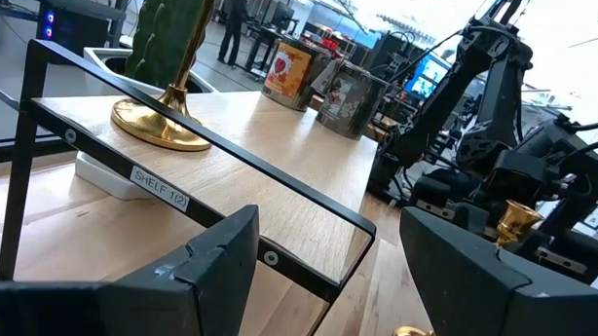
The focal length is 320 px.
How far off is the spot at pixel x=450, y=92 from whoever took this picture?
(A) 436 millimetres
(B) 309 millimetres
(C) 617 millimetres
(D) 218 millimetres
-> C
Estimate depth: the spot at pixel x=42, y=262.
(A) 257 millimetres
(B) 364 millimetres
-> A
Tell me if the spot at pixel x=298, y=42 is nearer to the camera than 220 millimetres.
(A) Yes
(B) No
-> B
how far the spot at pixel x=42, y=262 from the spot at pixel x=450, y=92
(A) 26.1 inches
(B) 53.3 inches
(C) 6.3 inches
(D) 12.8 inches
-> A
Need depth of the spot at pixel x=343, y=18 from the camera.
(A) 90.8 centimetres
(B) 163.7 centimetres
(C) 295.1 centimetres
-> C
